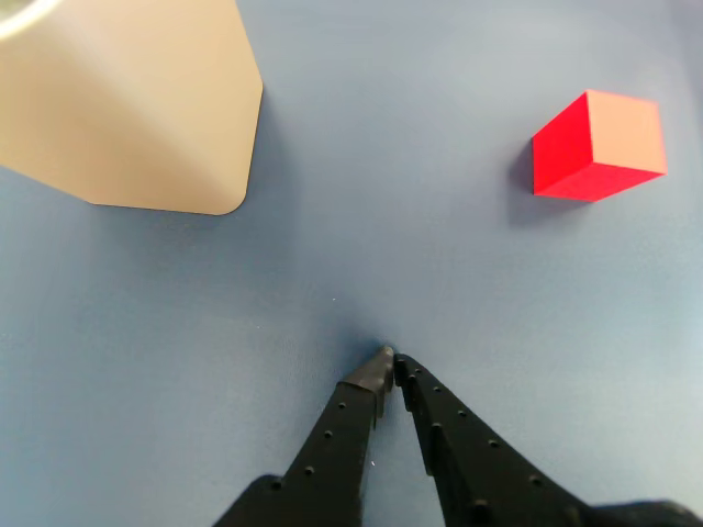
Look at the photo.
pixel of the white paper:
No white paper in view.
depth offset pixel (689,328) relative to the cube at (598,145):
31 mm.
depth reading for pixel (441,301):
155 mm.
